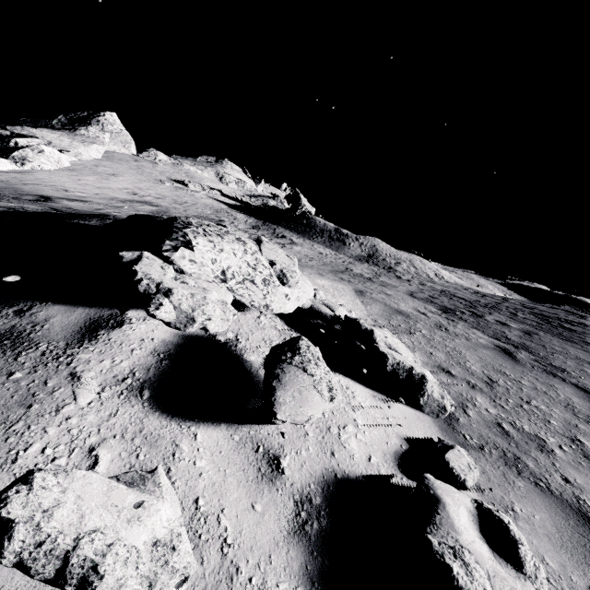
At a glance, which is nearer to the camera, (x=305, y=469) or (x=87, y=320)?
(x=305, y=469)

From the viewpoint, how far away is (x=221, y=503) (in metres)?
1.80

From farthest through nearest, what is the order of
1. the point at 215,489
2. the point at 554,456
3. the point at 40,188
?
1. the point at 40,188
2. the point at 554,456
3. the point at 215,489

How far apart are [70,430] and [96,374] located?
20.3 inches

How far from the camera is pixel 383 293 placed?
1059cm

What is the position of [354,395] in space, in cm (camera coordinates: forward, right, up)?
(334, 67, -113)

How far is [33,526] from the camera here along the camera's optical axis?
959 millimetres

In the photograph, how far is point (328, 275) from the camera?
12141 millimetres

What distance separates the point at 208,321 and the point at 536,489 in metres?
3.61

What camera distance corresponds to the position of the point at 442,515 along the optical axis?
197 centimetres

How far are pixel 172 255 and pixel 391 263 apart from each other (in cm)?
2609

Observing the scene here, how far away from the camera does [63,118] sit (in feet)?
141

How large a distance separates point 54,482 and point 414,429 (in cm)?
321

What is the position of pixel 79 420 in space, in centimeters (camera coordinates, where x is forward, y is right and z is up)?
(194, -141, -83)

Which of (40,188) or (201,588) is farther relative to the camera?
(40,188)

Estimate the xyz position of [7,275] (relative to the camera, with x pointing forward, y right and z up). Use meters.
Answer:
(3.36, -3.27, 0.23)

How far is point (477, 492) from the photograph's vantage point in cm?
274

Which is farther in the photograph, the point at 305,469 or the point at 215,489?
the point at 305,469

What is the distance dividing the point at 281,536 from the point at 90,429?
138 centimetres

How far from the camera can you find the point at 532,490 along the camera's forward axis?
9.60 ft

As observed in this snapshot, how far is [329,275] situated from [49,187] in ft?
61.8

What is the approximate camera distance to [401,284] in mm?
16312

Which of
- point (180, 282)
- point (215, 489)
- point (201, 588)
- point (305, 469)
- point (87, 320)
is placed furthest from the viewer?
point (87, 320)
